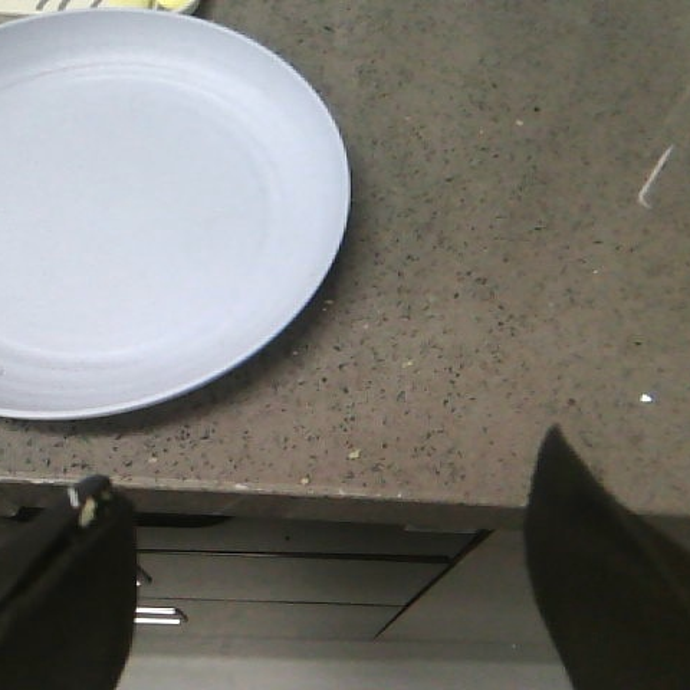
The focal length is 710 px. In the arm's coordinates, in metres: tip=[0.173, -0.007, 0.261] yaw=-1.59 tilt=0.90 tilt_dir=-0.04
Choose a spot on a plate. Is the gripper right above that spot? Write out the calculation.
Plate: pixel (104, 193)
Going straight down, the gripper lands at: (322, 649)
Offset right in the picture ≈ -0.100 m
Offset up in the picture ≈ 0.198 m
Picture right, in the arm's axes = (cos(yaw), sin(yaw)) = (cos(-1.59), sin(-1.59)) = (-0.019, -1.000)
Picture up, in the arm's axes = (-sin(yaw), cos(yaw)) = (1.000, -0.019)
Move = offset right × picture right + offset up × picture up = -0.100 × (-0.019, -1.000) + 0.198 × (1.000, -0.019) = (0.200, 0.096) m
New position = tip + move = (0.173, -0.007) + (0.200, 0.096) = (0.373, 0.089) m
Distance to move = √(0.200² + 0.096²) = 0.222 m
Lined up (within 0.02 m)? 0.222 ≥ 0.02, so no
